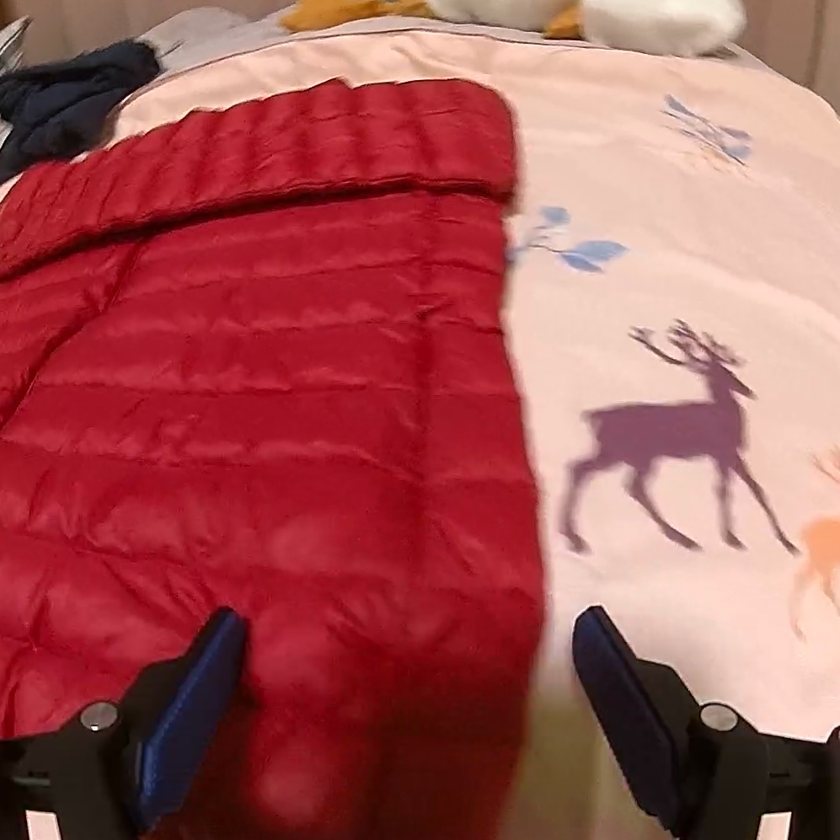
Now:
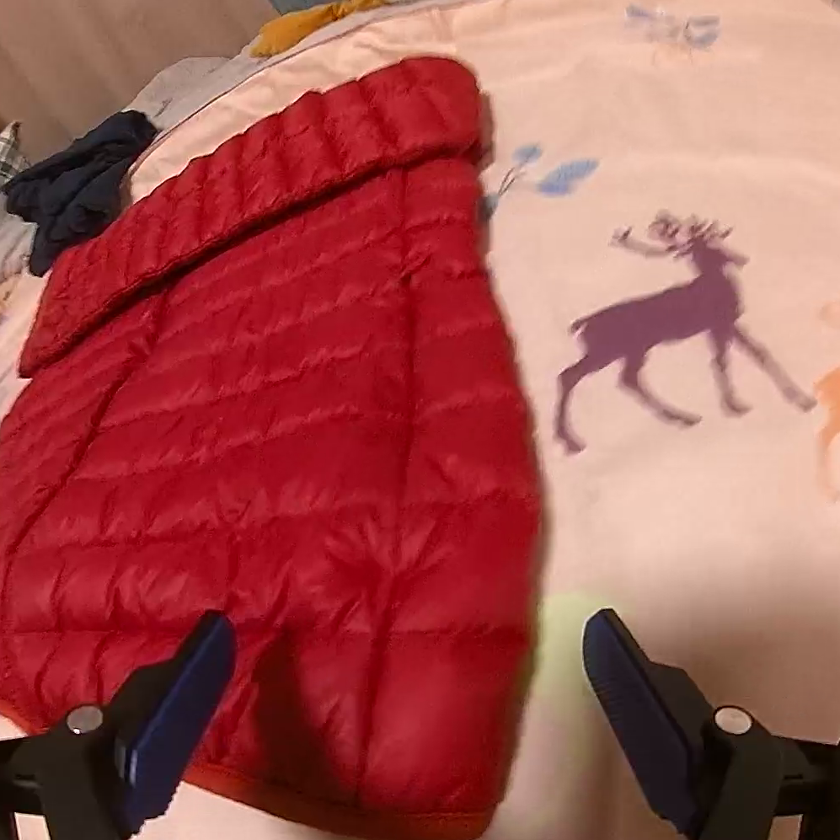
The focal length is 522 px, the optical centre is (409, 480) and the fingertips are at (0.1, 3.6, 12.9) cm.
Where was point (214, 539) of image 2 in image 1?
[177, 571]
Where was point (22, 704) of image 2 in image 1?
out of view
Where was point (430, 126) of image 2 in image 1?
[470, 158]
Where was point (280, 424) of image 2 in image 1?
[268, 446]
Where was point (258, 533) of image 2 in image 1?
[234, 580]
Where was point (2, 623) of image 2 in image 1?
out of view
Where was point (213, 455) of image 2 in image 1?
[178, 460]
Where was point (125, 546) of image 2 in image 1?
[60, 547]
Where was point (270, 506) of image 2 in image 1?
[250, 550]
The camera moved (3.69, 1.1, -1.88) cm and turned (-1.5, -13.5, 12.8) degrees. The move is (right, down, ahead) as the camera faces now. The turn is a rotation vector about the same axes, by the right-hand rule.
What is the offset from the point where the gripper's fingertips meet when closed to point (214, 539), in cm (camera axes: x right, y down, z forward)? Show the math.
Same point in image 1: (177, 571)
Lens distortion: noticeable, but triangulation still works here
Without the rotation = (177, 571) rotated by (1.5, 13.5, -12.8) degrees = (334, 584)
Shift in x = 334 − 214 = 120 px
Pixels from centre = 334 − 409 = -75 px
Depth = (focal length × move right − pixels from centre × move ahead) ÷ shift = (522 × 3.69 − (-75) × (-1.88)) ÷ 120 = (1926.18 − 141) ÷ 120 = 1785.18 ÷ 120 = 14.9 cm
Right of the camera ≈ -5.9 cm
Down from the camera ≈ 1.8 cm
Offset = (right, down, depth) − fingertips = (-5.9, 1.8, 14.9) − (0.1, 3.6, 12.9) = (-6.0, -1.8, 2.0) cm
Would the fingertips close on that exact spot? no
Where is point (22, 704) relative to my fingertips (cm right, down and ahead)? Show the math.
Same point in image 1: out of view, so can't triangulate
Depth by eye ≈ 15.2 cm
Right of the camera ≈ -15.7 cm
Down from the camera ≈ 9.1 cm
Offset = (right, down, depth) − fingertips = (-15.7, 9.1, 15.2) − (0.1, 3.6, 12.9) = (-15.8, 5.5, 2.3) cm
Would the fingertips close on that exact spot? no
